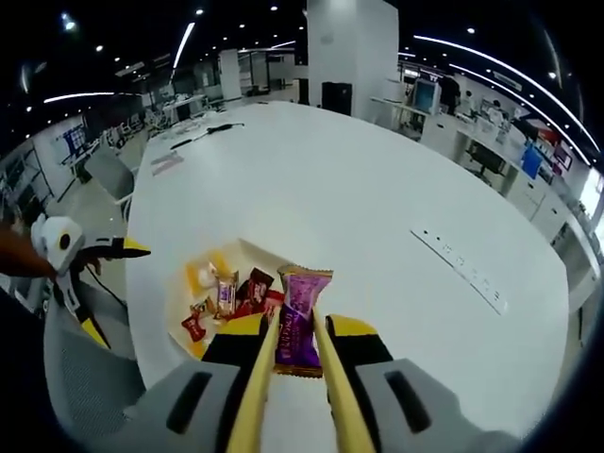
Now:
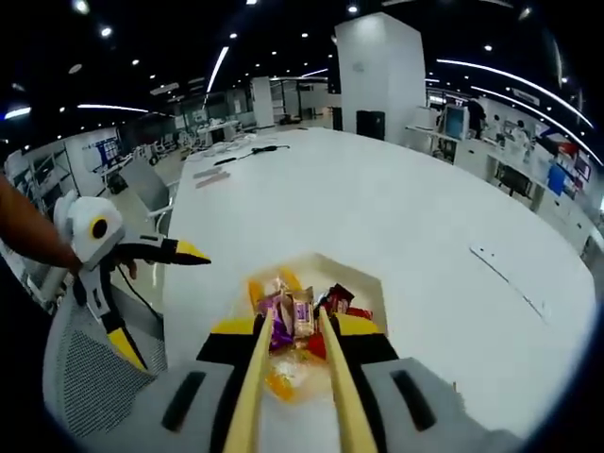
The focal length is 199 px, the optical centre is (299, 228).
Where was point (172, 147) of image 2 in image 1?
[138, 127]
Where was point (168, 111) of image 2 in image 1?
[134, 90]
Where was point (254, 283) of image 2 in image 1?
[191, 268]
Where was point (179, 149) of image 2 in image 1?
[146, 128]
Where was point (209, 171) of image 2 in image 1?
[165, 156]
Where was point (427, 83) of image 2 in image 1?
[402, 57]
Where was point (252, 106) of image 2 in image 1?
[219, 79]
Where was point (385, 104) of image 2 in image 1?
[353, 76]
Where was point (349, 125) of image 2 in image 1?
[315, 97]
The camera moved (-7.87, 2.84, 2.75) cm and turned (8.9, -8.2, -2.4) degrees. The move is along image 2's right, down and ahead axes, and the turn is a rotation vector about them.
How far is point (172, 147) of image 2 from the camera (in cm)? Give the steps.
In image 1: (138, 127)
Lens distortion: too large to triangulate
Estimated depth ≈ 520.1 cm
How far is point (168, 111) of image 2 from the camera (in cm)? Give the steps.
In image 1: (134, 90)
Lens distortion: too large to triangulate
Estimated depth ≈ 467.9 cm
